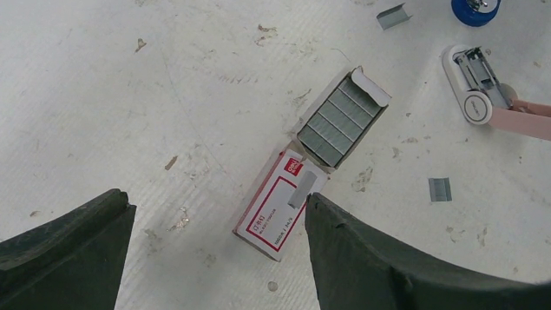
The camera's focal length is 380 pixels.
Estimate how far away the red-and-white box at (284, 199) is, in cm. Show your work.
Physical span ≈ 6.7 cm
Edge pixels: (255, 247), (308, 160)
Span in pixels = √((308 - 255)² + (247 - 160)²) = 102 px
Distance from the camera = focal length · physical span / span in pixels = 380 · 6.7 / 102 = 25.0 cm
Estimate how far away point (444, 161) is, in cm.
28.6
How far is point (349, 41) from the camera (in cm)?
29.7
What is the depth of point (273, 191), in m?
0.248
